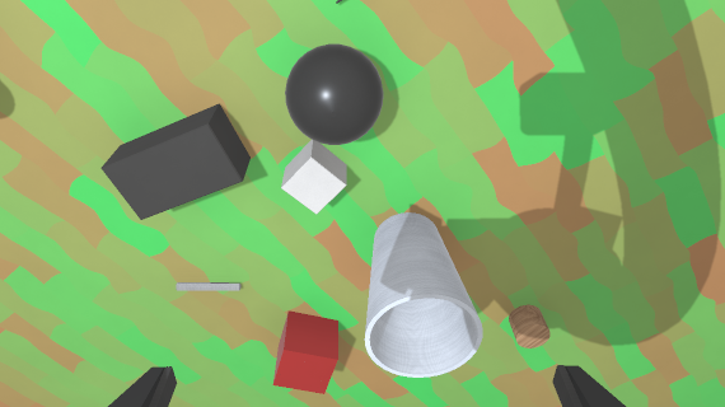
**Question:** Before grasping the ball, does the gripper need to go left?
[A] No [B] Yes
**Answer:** B

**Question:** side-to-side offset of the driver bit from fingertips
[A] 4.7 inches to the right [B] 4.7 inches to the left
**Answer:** B

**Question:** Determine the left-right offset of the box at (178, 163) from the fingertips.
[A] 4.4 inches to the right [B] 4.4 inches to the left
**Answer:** B

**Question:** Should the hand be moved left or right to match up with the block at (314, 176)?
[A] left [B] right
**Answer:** A

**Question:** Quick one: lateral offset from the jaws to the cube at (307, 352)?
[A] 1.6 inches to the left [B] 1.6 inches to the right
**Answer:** A

